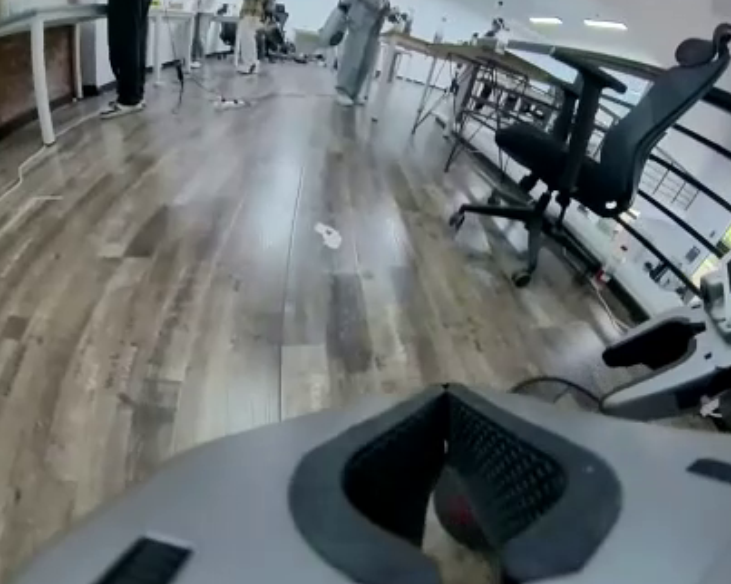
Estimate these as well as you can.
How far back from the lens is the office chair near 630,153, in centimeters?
51.3 cm.

